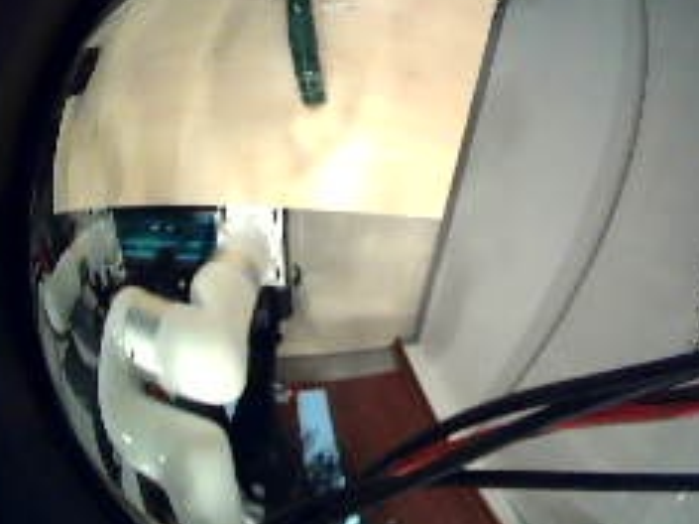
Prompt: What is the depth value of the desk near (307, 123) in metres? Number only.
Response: 0.328

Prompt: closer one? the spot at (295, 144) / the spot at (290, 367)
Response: spot at (295, 144)

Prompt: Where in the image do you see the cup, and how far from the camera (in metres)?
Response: Not in view.

